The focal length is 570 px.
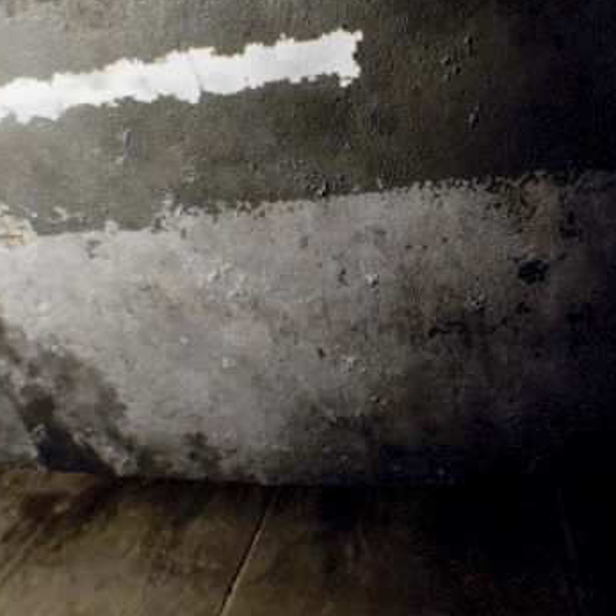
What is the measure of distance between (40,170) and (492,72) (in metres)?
1.62

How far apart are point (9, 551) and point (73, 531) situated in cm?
26

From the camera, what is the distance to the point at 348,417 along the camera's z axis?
7.92 feet

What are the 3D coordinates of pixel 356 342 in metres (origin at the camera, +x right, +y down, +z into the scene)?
(0.20, 0.12, 2.20)

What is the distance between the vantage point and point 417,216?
72.6 inches

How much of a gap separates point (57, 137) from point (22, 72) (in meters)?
0.23

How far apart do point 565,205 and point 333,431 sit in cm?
132

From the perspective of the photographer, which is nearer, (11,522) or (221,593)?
(221,593)

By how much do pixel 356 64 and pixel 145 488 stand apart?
7.17 feet

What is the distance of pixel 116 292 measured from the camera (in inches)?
93.7

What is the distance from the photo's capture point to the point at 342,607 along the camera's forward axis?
218 centimetres

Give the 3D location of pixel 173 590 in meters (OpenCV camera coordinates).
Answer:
(-0.48, 1.03, 2.42)

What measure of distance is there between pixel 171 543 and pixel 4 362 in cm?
111

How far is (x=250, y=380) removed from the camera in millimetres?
2429

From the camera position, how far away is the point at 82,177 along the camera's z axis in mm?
2101

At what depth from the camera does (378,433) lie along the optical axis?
2.42 meters

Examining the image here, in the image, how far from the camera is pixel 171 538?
2626 millimetres

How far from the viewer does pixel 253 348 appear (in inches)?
91.8

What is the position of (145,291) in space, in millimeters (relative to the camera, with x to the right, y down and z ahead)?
(-617, -86, 2330)

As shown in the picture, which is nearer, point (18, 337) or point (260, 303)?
point (260, 303)

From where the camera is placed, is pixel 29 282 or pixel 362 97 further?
pixel 29 282

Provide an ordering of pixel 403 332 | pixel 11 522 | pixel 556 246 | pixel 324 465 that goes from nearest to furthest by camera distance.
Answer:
pixel 556 246 → pixel 403 332 → pixel 324 465 → pixel 11 522

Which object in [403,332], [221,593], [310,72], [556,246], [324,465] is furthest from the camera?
[324,465]
